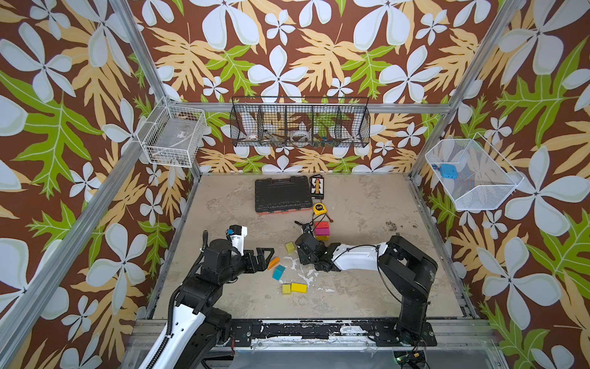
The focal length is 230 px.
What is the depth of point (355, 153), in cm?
116.6
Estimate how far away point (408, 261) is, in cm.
53.5
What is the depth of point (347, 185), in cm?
118.3
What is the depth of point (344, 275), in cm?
88.8
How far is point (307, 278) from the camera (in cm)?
87.9
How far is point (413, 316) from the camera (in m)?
0.588
